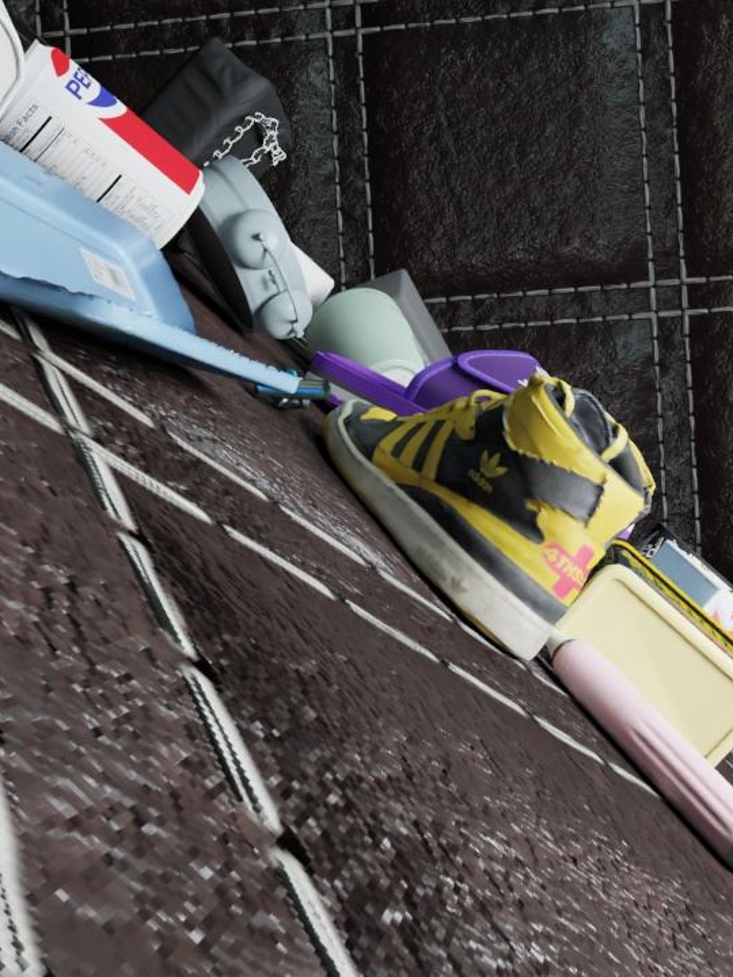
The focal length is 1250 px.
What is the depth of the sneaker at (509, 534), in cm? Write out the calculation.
Opposite edges: (329, 411), (551, 634)
Physical size across the view ≈ 17.1 cm
Size in the image = √((551 - 329)² + (634 - 411)²) = 315 px
Depth = focal length × physical size / size in the image = 1250 × 17.1 / 315 = 67.9 cm
